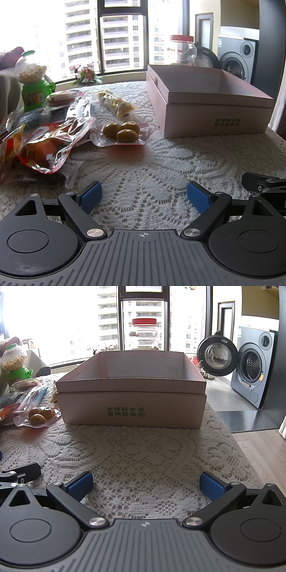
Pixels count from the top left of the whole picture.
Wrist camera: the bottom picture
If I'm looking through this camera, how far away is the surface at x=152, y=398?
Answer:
19 cm
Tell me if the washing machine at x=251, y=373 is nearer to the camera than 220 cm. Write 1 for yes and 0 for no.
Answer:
1
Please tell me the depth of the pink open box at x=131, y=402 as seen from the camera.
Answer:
20 cm
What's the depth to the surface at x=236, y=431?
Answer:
107 cm
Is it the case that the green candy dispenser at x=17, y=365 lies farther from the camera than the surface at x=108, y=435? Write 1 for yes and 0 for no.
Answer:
1
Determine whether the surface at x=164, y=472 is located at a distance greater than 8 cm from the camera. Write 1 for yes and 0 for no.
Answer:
1
